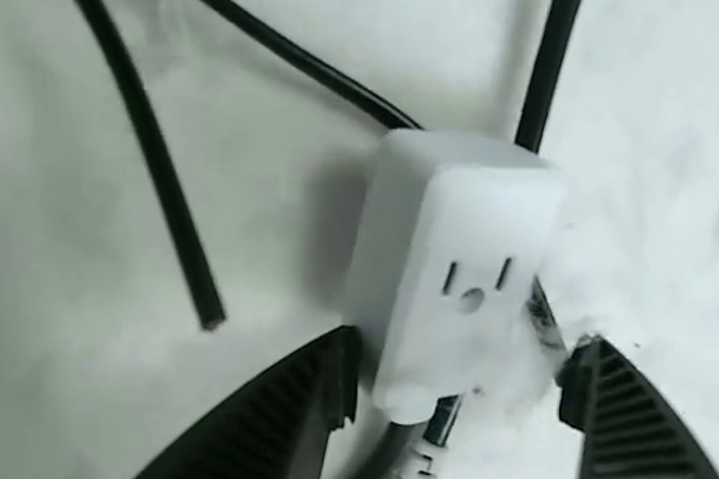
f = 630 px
Q1. Tell me if the plug seen at (461,206) would slide into a 19 millimetres opening without touching the sides.
A1. nope

Q2. Let me know the length of the plug seen at (461,206).
A2. 59 millimetres

Q3. What's the distance from my viewpoint to the plug seen at (461,206)?
A3. 106 millimetres

